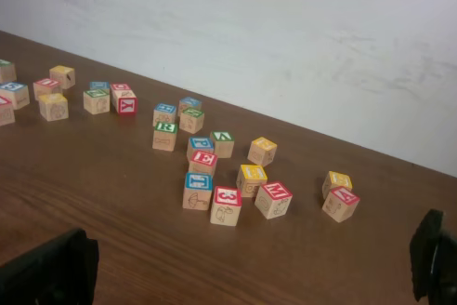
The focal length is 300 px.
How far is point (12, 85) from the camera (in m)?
0.455
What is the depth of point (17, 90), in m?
0.448
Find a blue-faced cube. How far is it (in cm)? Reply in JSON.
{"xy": [12, 90], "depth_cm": 44.4}
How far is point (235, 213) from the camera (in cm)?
33.3
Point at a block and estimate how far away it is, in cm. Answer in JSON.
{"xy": [227, 204], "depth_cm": 32.8}
